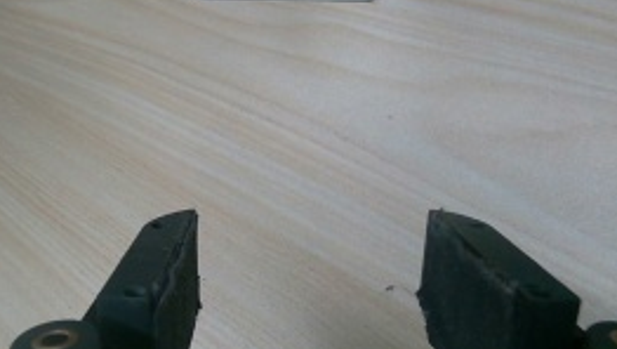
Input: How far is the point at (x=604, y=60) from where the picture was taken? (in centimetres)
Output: 16.5 cm
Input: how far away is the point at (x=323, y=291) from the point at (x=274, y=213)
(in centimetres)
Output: 3.2 cm
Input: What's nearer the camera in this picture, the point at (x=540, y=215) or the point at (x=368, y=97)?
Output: the point at (x=540, y=215)
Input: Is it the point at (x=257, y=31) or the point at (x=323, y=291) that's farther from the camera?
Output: the point at (x=257, y=31)
